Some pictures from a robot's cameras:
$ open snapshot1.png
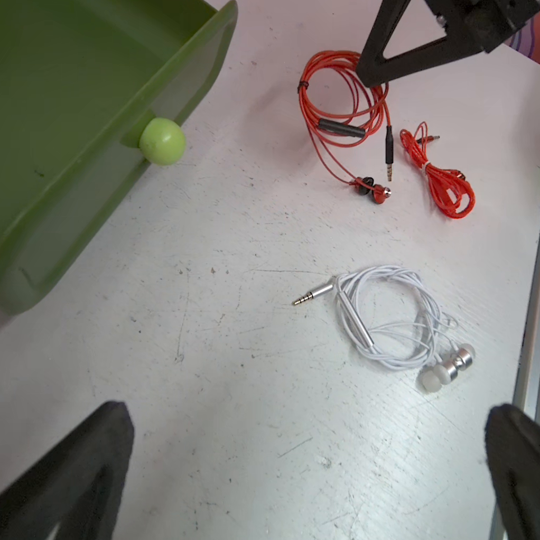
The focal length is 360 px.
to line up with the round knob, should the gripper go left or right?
left

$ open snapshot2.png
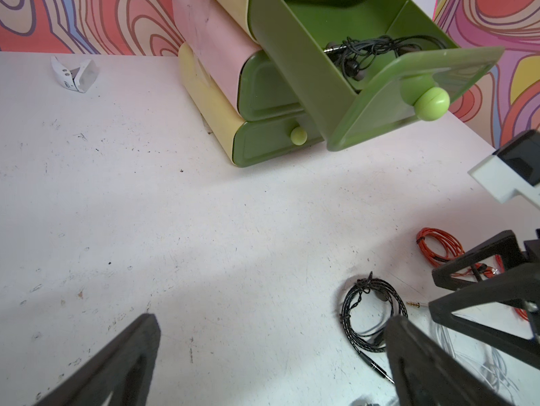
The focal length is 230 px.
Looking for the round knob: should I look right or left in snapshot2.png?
right

